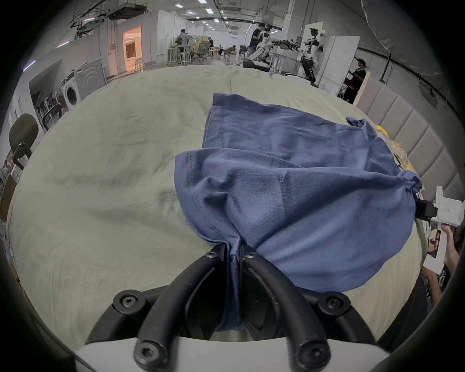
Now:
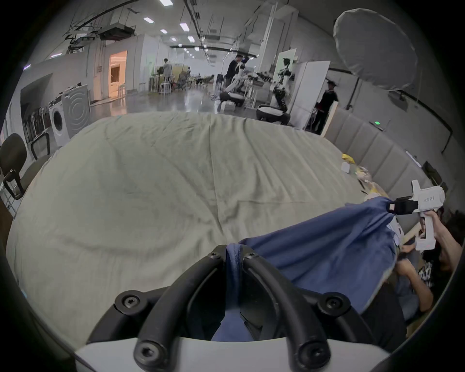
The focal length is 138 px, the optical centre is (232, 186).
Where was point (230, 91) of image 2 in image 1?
[254, 59]
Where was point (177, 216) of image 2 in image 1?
[175, 132]
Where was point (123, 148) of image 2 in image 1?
[131, 90]
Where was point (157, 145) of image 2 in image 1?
[168, 83]
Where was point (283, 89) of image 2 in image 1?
[311, 59]
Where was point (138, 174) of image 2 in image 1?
[140, 103]
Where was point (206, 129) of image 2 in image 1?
[227, 74]
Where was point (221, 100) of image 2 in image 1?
[245, 68]
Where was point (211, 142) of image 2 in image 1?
[233, 80]
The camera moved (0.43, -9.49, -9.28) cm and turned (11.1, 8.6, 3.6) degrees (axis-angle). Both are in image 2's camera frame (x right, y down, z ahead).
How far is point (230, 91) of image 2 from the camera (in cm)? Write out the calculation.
Same point in image 1: (254, 59)
Lens distortion: too large to triangulate
Estimated depth ≈ 328.0 cm
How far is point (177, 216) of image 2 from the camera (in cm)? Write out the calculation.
Same point in image 1: (175, 132)
Lens distortion: too large to triangulate
Estimated depth ≈ 25.8 cm
